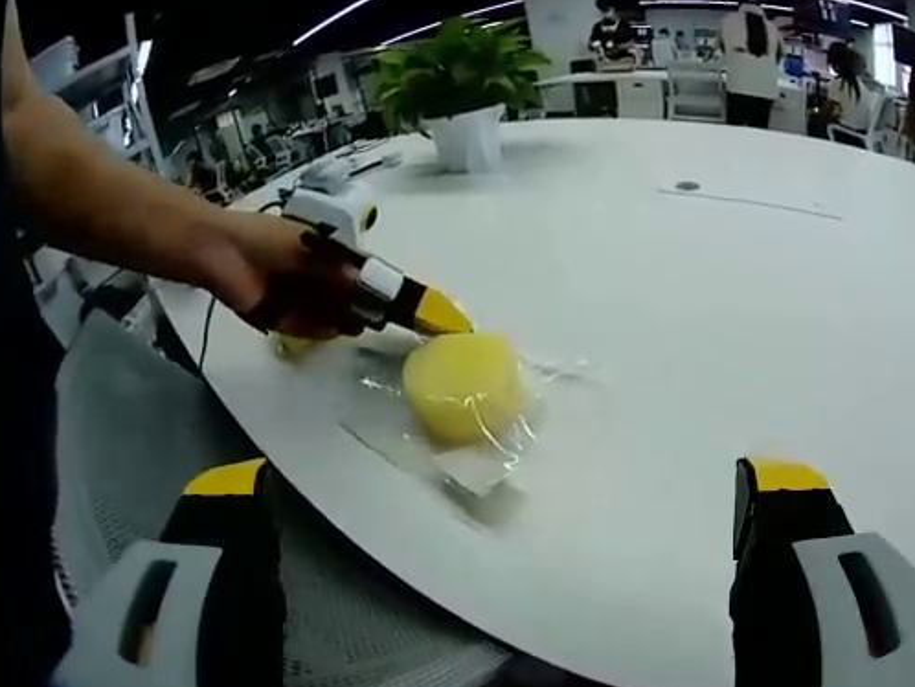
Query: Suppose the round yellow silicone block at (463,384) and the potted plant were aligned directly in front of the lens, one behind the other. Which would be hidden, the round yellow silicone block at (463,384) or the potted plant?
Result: the potted plant
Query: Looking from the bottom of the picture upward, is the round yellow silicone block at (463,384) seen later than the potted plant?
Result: no
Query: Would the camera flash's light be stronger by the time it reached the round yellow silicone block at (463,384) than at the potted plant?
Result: yes
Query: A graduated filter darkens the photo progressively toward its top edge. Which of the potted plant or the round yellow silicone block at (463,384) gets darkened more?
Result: the potted plant
